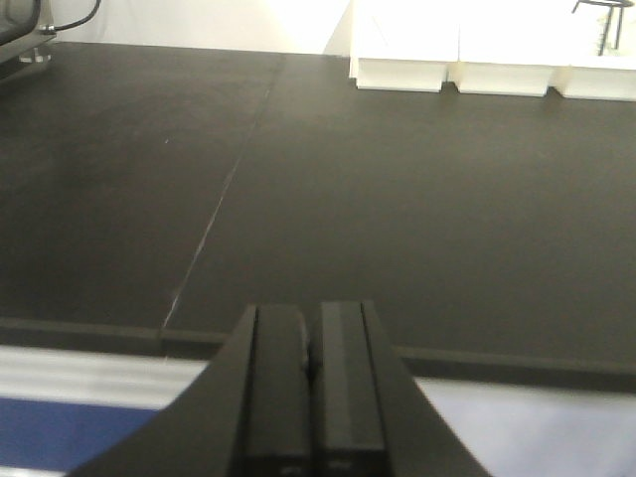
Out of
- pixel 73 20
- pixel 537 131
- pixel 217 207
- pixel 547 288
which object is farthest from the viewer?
pixel 73 20

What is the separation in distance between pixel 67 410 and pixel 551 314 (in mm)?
369

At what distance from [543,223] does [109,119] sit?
517mm

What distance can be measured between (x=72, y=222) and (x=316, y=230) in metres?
0.21

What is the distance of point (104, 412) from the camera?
381mm

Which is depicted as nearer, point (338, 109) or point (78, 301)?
point (78, 301)

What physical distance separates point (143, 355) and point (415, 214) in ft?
0.86

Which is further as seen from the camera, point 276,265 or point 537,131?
point 537,131

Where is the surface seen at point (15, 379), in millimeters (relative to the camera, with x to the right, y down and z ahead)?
(-212, 117, 356)

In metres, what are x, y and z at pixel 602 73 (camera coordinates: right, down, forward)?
(0.424, -0.209, 0.716)

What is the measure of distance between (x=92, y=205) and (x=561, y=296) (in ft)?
1.32

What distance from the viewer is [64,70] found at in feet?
2.62

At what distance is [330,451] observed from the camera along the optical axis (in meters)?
0.07

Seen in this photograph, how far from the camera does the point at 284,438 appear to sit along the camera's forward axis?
0.08 meters

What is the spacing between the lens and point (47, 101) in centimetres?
67.3

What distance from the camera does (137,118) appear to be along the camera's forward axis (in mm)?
636

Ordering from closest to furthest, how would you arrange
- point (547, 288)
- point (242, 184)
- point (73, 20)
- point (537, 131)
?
1. point (547, 288)
2. point (242, 184)
3. point (537, 131)
4. point (73, 20)

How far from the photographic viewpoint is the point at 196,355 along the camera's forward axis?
32.3 centimetres

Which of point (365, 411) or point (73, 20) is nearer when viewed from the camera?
point (365, 411)

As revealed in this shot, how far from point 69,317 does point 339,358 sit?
296mm

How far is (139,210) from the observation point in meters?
0.45

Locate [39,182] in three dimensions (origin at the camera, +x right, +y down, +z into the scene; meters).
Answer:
(-0.265, -0.035, 0.486)

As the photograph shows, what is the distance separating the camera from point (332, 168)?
53.0 centimetres
